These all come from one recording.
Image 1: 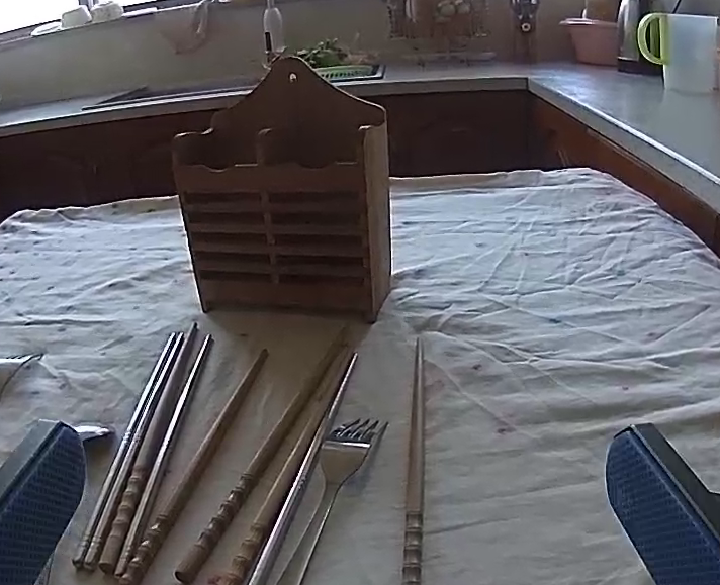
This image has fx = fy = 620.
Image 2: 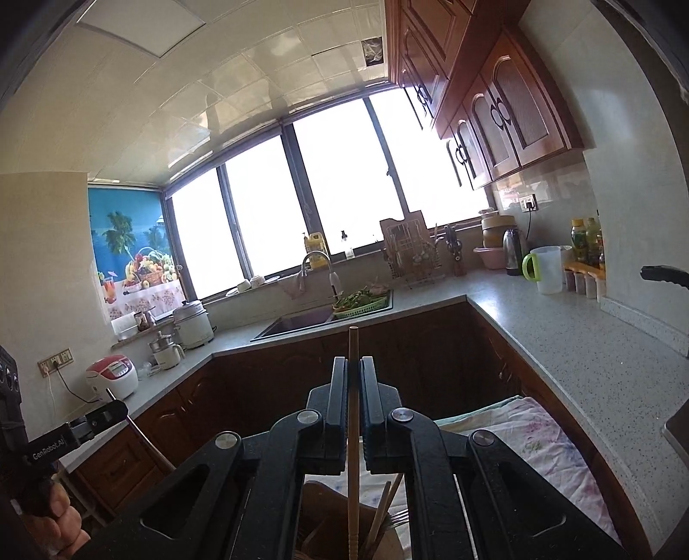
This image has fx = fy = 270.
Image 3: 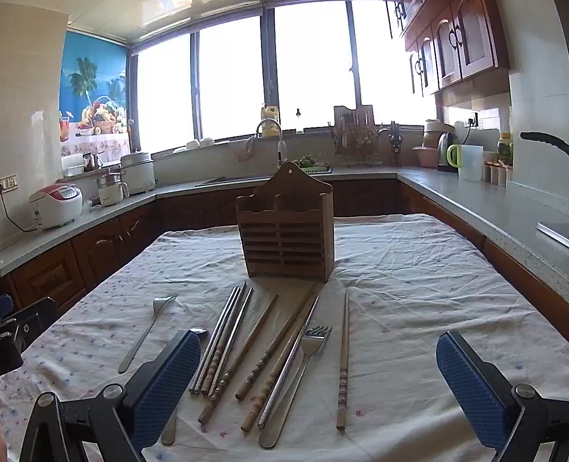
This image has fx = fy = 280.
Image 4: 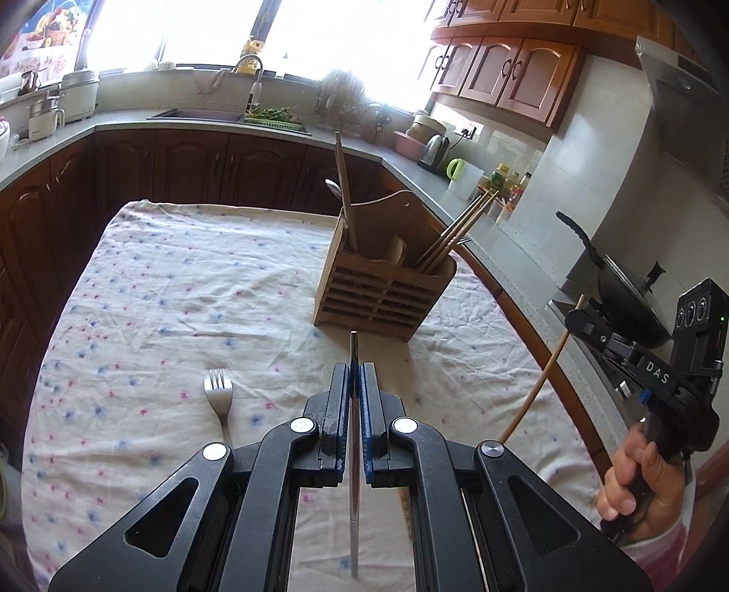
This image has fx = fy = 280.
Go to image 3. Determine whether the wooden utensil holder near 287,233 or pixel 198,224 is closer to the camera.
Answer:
the wooden utensil holder near 287,233
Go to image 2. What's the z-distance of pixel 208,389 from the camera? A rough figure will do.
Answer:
around 1286 millimetres
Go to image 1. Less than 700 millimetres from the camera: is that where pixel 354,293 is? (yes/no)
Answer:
yes
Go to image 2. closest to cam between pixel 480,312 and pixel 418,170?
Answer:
pixel 480,312
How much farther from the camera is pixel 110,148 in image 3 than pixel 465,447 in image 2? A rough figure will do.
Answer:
1940 millimetres
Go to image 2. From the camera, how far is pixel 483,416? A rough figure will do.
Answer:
around 444 millimetres
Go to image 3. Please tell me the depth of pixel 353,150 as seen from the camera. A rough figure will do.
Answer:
around 1725 millimetres
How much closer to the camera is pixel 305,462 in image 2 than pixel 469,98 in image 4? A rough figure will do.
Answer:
993 millimetres
